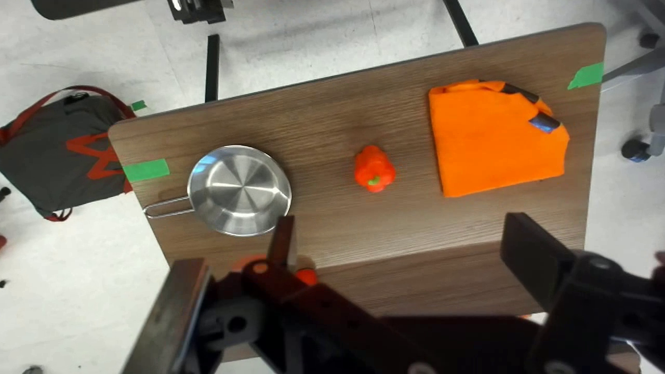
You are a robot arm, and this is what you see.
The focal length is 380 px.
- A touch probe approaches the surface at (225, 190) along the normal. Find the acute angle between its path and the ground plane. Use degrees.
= 79
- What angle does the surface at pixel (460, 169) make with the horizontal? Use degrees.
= 2
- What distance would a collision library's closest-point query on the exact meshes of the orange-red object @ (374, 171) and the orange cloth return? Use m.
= 0.065
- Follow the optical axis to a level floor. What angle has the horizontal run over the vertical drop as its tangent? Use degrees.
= 26
